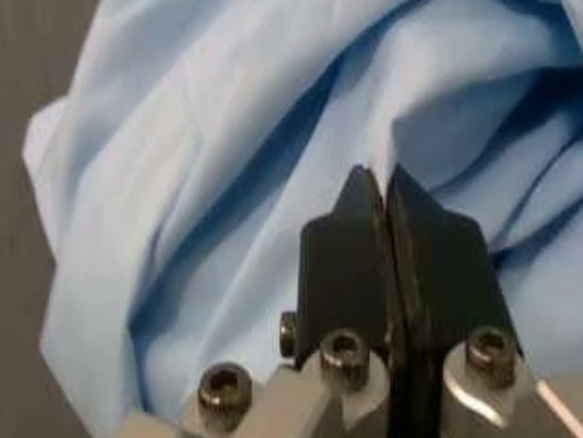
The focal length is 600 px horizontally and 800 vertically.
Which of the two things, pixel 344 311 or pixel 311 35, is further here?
pixel 311 35

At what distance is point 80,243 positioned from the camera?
7.16 inches

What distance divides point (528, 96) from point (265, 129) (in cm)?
7.0

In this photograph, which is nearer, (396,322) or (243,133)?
(396,322)

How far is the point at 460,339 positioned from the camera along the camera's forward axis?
0.315 feet

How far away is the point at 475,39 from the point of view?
145 mm

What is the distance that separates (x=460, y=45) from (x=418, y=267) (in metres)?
0.06

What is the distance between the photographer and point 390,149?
0.454 feet

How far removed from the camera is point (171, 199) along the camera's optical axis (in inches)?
6.56

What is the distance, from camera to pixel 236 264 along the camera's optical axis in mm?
162

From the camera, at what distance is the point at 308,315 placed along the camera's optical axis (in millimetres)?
103

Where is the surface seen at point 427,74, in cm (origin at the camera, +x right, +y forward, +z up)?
(3.2, 14.0, 2.6)

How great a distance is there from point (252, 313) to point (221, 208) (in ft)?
0.08

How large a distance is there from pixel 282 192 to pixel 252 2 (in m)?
0.05

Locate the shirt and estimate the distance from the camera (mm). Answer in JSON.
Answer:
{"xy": [287, 78], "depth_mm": 155}

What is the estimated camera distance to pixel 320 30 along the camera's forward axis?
153 millimetres

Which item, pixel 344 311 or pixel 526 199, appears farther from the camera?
pixel 526 199

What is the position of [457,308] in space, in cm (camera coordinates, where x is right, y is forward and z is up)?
(2.8, 10.1, -1.1)
